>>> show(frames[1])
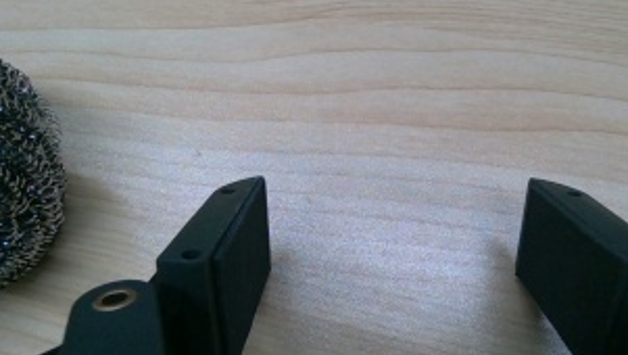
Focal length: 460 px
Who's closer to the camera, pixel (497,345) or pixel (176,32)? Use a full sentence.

Between pixel (497,345) and pixel (176,32), the one more in the foreground is pixel (497,345).

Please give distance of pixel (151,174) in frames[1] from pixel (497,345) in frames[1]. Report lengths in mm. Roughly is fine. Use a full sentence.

In the real scene, pixel (151,174) in frames[1] and pixel (497,345) in frames[1] are separated by 99mm, point to point.

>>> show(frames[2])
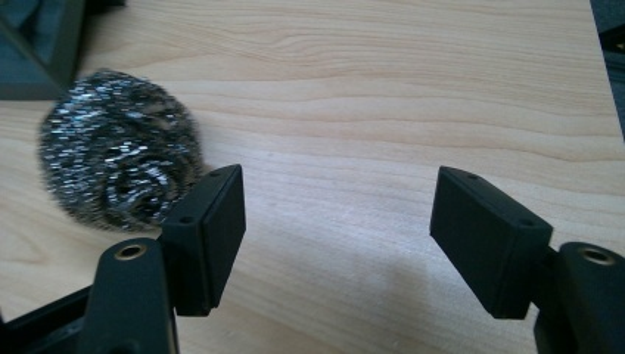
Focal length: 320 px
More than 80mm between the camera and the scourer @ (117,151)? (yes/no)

yes

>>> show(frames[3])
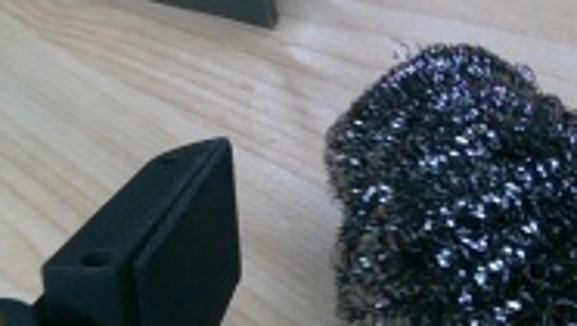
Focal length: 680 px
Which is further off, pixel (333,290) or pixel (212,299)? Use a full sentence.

Depth comparison of pixel (333,290) and pixel (212,299): the farther is pixel (333,290).

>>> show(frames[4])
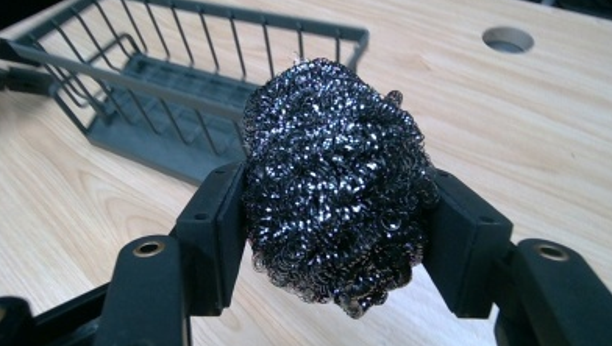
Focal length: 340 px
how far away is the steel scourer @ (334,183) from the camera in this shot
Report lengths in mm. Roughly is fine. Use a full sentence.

The steel scourer @ (334,183) is at a depth of 72mm.

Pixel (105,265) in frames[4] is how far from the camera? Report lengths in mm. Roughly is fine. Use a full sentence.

The camera is separated from pixel (105,265) in frames[4] by 237mm.

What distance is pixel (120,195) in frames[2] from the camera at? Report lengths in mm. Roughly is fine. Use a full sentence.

Pixel (120,195) in frames[2] has a depth from the camera of 108mm.

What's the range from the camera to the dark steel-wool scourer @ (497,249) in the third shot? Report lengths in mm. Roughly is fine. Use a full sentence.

The camera sees the dark steel-wool scourer @ (497,249) in the third shot at a depth of 91mm.

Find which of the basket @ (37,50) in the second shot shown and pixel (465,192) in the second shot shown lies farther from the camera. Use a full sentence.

Comparing pixel (465,192) in the second shot shown and the basket @ (37,50) in the second shot shown, the more distant object is the basket @ (37,50) in the second shot shown.

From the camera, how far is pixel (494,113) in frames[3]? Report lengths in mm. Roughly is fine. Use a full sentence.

The camera is separated from pixel (494,113) in frames[3] by 104mm.

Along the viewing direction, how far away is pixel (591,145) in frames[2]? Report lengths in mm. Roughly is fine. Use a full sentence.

The estimated depth of pixel (591,145) in frames[2] from the camera is 147mm.

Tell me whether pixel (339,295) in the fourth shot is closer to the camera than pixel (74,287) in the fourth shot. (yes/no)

yes

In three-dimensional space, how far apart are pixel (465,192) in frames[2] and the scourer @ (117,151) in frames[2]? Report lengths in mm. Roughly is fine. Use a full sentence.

From pixel (465,192) in frames[2] to the scourer @ (117,151) in frames[2] it is 108mm.

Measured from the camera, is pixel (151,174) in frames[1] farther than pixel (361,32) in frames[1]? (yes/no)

no

